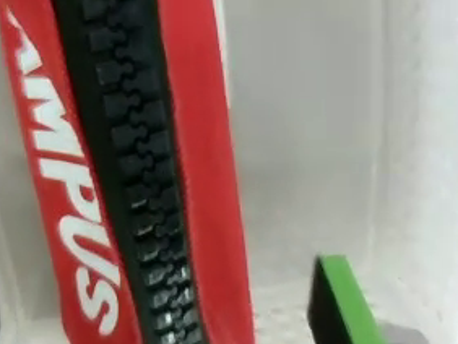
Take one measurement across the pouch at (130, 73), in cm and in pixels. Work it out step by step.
Real size ≈ 5.9 cm
Edge pixels: (17, 108), (217, 47)
Size in the image = √((217 − 17)² + (108 − 47)²) = 209 px
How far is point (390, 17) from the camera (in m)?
0.245
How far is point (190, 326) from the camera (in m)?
0.166
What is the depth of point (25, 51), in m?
0.152
